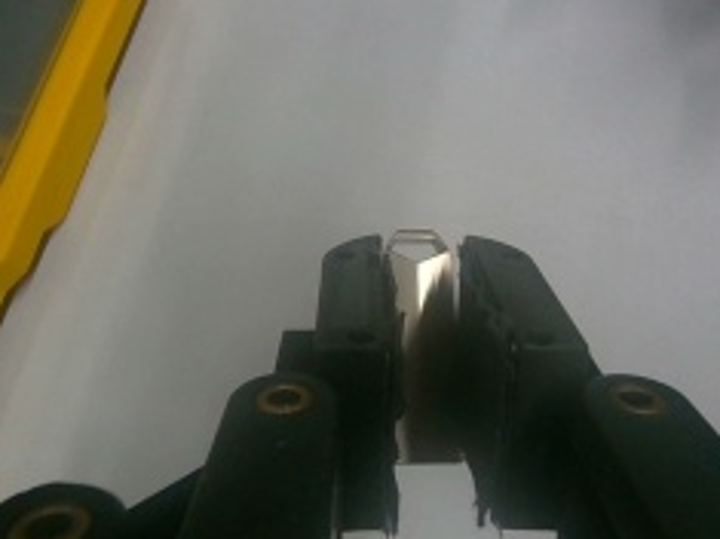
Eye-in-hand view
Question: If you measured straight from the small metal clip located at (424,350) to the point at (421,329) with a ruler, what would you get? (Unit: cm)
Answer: 0.3 cm

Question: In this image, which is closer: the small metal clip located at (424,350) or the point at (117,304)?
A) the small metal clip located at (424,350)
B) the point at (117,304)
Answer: A

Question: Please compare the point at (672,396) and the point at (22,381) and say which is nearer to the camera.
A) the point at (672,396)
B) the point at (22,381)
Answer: A

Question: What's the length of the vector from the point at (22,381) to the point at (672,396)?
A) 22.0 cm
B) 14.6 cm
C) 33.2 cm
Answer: A

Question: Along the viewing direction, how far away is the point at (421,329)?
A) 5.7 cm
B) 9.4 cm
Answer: B

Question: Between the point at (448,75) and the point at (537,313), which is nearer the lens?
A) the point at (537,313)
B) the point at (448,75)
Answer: A

